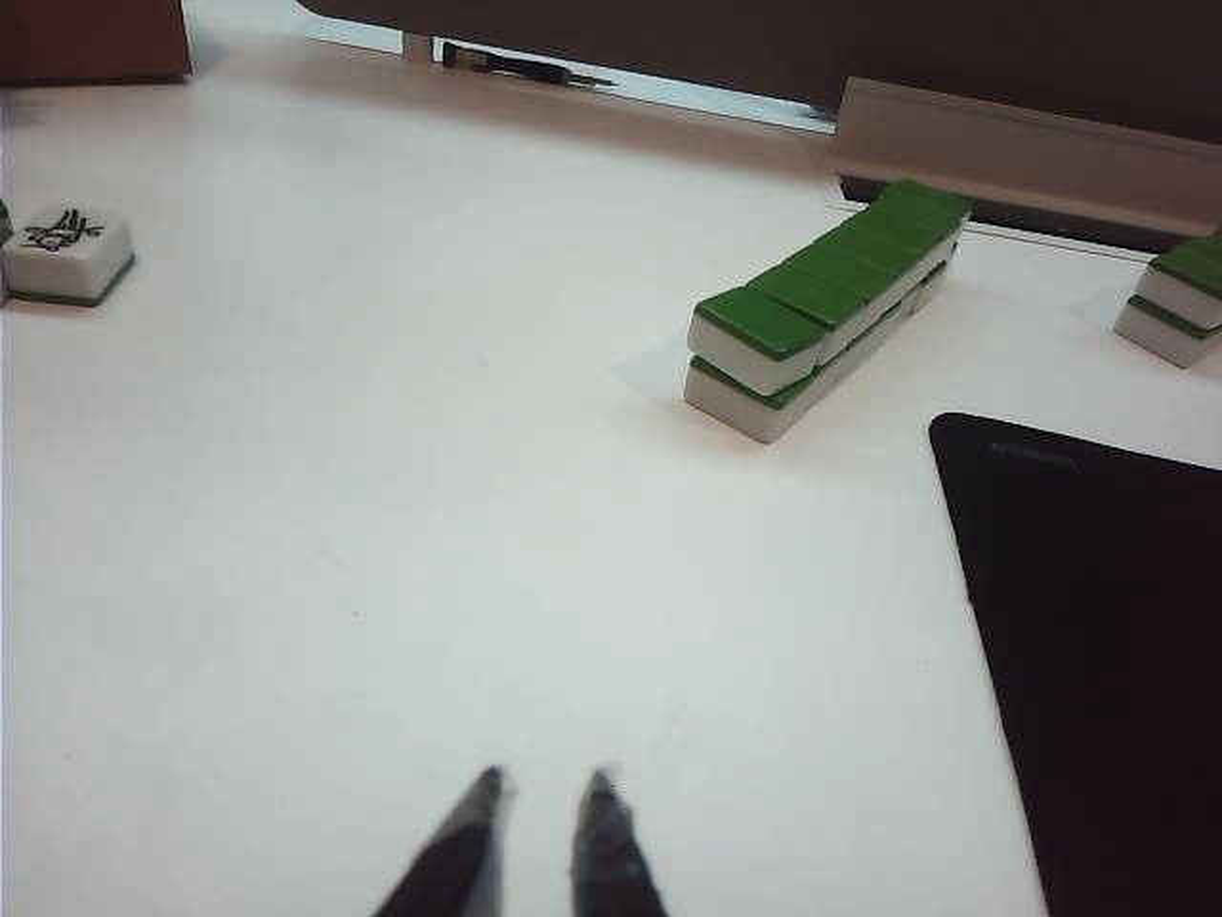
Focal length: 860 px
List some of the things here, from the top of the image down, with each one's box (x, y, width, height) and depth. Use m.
- black pen: [443, 40, 172, 46], 0.671 m
- black tablet: [930, 415, 292, 502], 0.319 m

